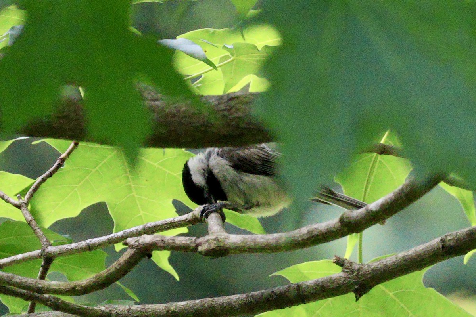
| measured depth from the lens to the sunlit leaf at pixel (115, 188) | 460 millimetres |
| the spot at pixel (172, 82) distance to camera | 214 millimetres |
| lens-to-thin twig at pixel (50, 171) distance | 411 millimetres |
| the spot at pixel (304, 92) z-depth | 207 millimetres |
